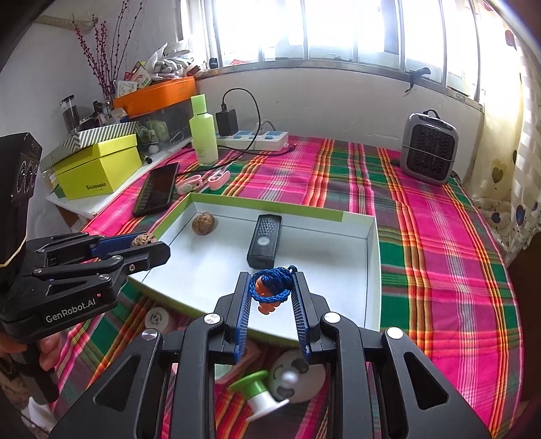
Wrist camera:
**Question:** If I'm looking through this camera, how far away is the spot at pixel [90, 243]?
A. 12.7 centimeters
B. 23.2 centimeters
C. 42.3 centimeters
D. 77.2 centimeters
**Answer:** A

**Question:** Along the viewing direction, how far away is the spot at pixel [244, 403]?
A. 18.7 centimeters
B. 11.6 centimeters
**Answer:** B

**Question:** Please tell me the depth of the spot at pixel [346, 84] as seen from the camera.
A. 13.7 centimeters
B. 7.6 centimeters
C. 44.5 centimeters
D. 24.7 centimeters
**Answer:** C

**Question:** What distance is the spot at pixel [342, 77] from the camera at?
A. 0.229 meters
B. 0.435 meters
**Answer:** B

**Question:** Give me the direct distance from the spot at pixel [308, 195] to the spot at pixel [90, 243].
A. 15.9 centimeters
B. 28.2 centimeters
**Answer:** B

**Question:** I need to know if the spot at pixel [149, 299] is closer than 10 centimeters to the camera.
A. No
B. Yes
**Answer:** A

